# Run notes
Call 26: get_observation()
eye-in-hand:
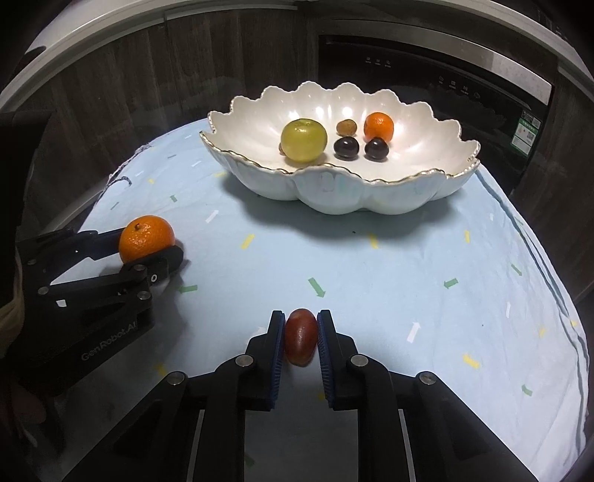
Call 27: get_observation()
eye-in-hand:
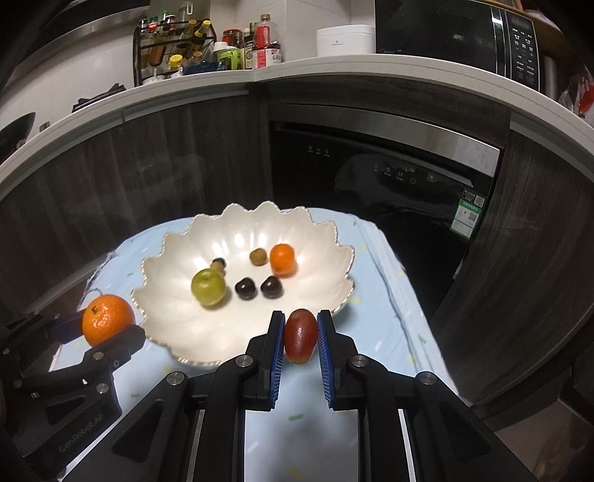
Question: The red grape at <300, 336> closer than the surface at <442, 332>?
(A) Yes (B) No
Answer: (A)

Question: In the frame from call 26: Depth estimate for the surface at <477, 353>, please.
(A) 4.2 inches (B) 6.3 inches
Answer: (A)

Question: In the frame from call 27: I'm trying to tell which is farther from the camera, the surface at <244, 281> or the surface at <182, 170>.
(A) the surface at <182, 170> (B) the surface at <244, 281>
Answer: (A)

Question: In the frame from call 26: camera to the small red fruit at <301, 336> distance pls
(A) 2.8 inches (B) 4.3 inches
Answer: (B)

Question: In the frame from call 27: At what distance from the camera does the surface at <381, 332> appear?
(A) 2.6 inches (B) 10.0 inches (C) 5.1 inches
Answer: (B)

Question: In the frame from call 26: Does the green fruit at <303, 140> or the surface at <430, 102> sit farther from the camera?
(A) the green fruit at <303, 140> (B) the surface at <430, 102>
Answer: (B)

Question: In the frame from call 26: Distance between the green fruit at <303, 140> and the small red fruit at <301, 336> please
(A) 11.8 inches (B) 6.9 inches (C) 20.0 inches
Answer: (B)

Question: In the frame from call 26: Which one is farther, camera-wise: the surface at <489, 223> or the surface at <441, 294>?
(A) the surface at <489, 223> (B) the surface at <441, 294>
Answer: (A)

